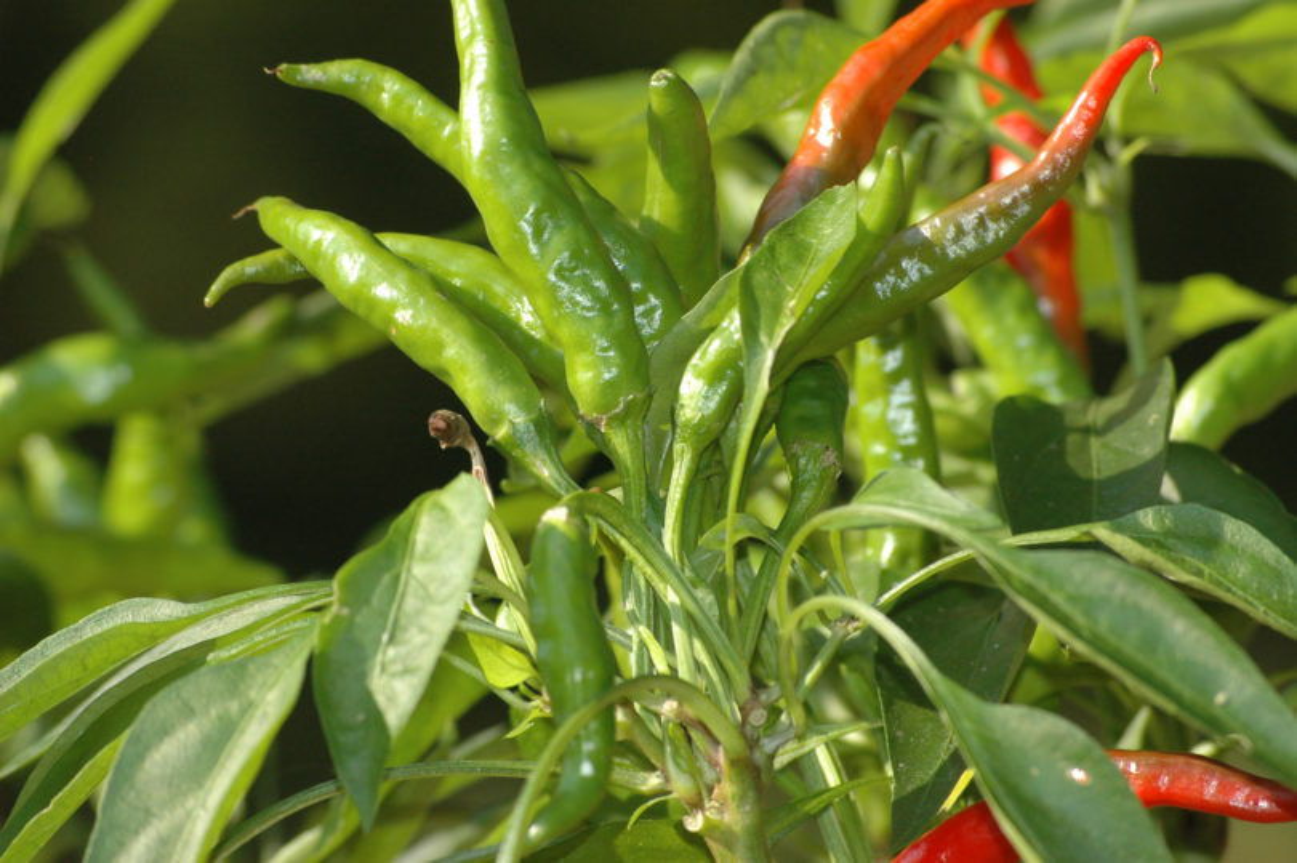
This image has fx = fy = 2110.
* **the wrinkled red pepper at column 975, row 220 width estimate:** 1.1 centimeters
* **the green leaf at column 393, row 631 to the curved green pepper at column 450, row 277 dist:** 8.6 centimeters
